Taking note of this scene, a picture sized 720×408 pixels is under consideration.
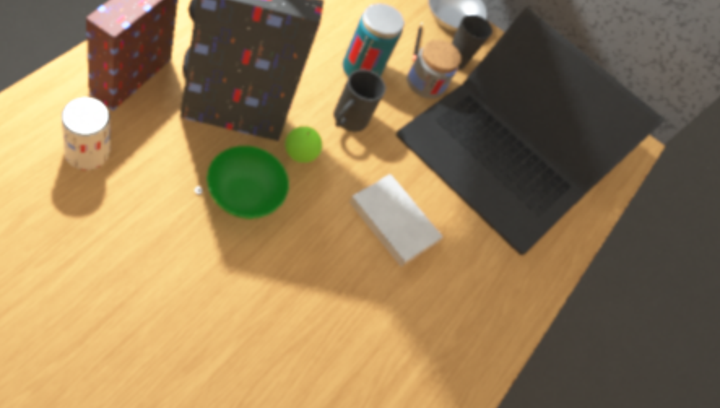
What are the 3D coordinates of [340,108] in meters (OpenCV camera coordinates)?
(-0.036, -0.178, 1.320)

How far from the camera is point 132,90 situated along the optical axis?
1236 mm

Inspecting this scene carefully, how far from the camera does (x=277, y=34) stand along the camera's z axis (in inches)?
41.63

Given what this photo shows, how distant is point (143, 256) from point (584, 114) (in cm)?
84.5

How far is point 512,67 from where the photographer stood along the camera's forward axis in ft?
4.664

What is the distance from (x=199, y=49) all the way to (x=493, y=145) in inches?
24.27

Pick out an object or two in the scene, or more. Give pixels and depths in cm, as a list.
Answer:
- laptop (529,130): 144.2 cm
- jar (374,39): 130.6 cm
- mug (355,106): 128.8 cm
- bowl (247,182): 122.5 cm

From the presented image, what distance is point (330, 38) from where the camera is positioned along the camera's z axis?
145.7 centimetres

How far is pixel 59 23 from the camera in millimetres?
2057

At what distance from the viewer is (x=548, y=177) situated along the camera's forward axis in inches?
55.77

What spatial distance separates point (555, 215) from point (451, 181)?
0.202 metres

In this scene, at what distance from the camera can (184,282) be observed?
3.635ft

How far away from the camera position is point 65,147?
1.107 metres

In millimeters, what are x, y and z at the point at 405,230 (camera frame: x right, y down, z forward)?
(76, 43, 1250)
